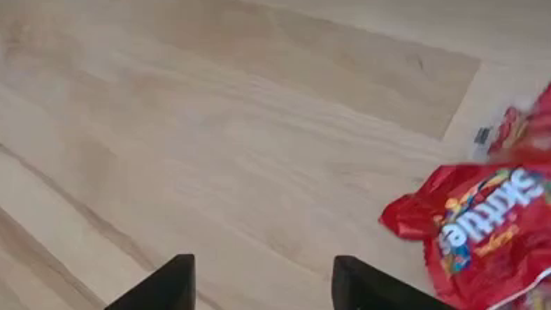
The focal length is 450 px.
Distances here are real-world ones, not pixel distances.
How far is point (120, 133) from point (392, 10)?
205 millimetres

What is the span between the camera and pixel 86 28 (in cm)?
39.3

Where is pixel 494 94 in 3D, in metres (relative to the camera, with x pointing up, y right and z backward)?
(0.030, 0.109, -0.245)

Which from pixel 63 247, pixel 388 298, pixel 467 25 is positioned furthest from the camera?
pixel 63 247

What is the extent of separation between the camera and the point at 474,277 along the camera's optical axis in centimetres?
20.7

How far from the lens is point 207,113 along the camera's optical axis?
1.022 feet

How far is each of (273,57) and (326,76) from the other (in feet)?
0.133

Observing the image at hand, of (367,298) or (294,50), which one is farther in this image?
(294,50)

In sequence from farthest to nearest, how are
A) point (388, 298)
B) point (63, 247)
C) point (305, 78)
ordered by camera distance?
1. point (63, 247)
2. point (305, 78)
3. point (388, 298)

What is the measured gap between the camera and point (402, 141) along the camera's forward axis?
25.5 cm

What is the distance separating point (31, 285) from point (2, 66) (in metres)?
0.232

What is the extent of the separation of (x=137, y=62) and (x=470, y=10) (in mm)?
231

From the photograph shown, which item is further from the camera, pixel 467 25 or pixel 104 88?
pixel 104 88

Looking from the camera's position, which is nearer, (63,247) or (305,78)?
(305,78)

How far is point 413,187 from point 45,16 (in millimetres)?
375

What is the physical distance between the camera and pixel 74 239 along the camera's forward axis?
0.327 metres

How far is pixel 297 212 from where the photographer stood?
0.265 metres

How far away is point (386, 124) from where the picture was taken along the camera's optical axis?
0.855ft

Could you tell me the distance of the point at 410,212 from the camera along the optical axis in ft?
0.775

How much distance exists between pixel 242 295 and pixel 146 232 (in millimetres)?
86

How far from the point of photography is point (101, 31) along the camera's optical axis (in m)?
0.383

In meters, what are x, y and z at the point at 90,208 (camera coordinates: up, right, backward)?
(-0.041, -0.141, -0.329)

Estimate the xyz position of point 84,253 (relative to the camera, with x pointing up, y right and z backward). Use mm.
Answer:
(-73, -142, -319)
